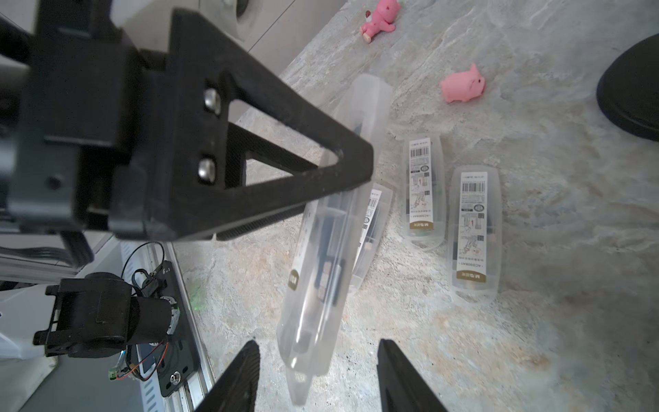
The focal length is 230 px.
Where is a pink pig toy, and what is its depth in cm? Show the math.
Pixel: (463, 86)
Endpoints: (456, 73), (469, 99)
Span in pixels = √((469 − 456)² + (99 − 73)²) = 29 px
Physical span ≈ 3.6 cm
Depth = focal length × physical span / span in pixels = 230 × 3.6 / 29 = 28.6 cm
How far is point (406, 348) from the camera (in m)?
0.244
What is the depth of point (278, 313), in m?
0.317
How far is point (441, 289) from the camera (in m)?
0.248
